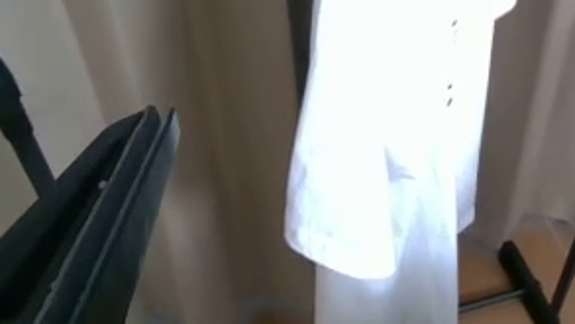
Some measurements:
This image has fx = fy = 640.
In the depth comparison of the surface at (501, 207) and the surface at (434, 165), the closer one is the surface at (434, 165).
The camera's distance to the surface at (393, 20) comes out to 430mm.
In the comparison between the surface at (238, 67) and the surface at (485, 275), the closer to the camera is the surface at (238, 67).
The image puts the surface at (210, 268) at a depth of 1154mm.
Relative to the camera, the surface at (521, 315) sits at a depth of 1270mm.
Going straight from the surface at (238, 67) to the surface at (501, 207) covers 664mm.
